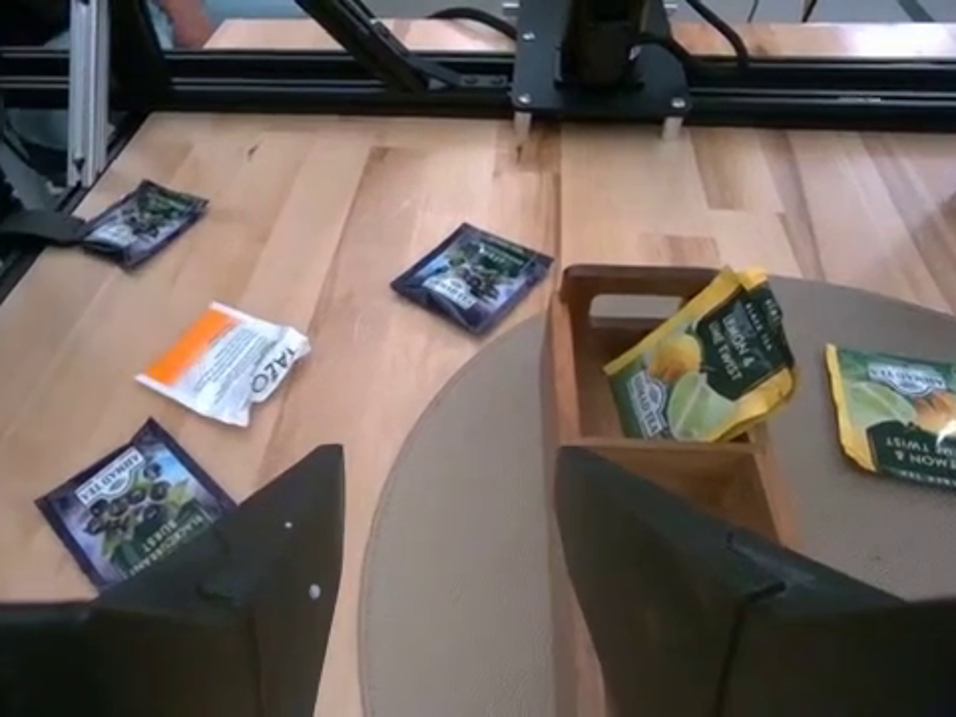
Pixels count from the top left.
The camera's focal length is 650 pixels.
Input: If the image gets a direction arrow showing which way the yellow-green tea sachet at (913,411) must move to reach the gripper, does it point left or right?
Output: left
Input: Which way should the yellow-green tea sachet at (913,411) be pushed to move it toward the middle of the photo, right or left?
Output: left
